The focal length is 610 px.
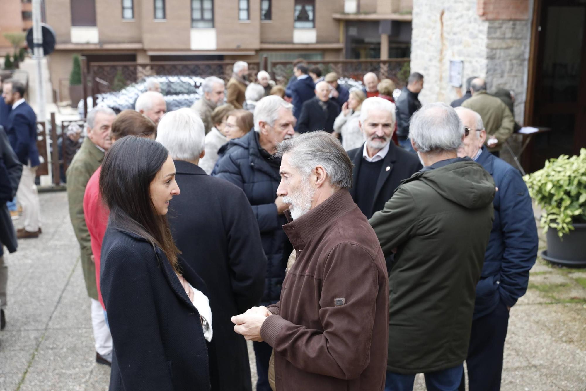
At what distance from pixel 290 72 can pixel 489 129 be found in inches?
355

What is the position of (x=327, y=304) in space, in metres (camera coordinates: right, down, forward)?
(0.12, 0.38, 2.10)

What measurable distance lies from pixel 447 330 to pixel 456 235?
19.7 inches

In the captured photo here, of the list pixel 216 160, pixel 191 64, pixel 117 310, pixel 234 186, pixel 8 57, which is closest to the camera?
pixel 117 310

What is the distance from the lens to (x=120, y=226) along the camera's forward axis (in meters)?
2.26

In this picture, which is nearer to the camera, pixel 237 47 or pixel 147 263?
pixel 147 263

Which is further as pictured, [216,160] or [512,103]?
[512,103]

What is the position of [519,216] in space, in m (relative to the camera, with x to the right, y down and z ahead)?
(1.26, 0.12, 3.39)

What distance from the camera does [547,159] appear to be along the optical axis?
10180 millimetres

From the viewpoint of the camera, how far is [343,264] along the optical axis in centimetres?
209

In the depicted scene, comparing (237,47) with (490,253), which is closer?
(490,253)

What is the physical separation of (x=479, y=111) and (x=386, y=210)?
581 centimetres

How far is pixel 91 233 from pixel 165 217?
4.47 feet

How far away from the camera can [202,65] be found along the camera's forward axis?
15.3 meters

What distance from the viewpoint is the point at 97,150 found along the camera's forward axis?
4504mm

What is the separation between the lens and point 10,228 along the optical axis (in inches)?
205

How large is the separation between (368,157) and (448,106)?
1145 mm

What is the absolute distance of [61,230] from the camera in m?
8.36

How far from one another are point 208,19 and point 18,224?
25.0 meters

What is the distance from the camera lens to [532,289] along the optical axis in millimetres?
5969

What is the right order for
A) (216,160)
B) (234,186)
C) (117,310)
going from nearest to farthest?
(117,310), (234,186), (216,160)

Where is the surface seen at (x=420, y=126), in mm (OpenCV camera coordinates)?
(652, -352, 3123)

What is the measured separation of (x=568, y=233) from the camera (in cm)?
632
